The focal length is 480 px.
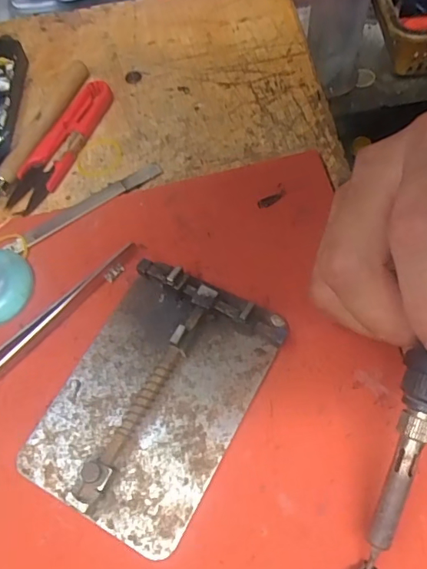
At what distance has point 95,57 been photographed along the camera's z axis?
0.336 m

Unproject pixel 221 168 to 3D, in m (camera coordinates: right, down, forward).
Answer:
(0.005, -0.068, 0.287)

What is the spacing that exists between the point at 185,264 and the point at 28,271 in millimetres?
82

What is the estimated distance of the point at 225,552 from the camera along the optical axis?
7.33 inches

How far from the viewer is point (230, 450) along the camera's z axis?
0.667 feet

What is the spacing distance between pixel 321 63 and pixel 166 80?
0.238 m

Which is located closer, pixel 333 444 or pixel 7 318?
pixel 333 444

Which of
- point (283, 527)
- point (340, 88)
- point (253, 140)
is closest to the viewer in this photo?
point (283, 527)

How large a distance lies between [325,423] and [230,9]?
0.955 feet

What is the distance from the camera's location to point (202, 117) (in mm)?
305

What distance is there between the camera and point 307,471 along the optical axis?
0.654ft

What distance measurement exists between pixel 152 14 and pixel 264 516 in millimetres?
332

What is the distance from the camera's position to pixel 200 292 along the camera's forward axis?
0.746 feet

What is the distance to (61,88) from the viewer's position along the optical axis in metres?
0.308

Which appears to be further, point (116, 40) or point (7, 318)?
point (116, 40)

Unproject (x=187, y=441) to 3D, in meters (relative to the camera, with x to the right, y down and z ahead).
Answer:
(-0.011, 0.068, 0.205)

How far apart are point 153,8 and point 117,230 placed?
194mm

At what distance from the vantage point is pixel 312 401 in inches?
8.36

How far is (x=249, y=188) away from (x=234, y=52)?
11.7cm

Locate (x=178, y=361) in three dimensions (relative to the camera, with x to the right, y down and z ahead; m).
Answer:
(-0.016, 0.036, 0.223)

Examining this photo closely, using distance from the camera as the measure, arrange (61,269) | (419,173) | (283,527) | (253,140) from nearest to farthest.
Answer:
(419,173)
(283,527)
(61,269)
(253,140)

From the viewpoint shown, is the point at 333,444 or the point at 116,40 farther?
the point at 116,40

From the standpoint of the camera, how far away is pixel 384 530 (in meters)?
0.172
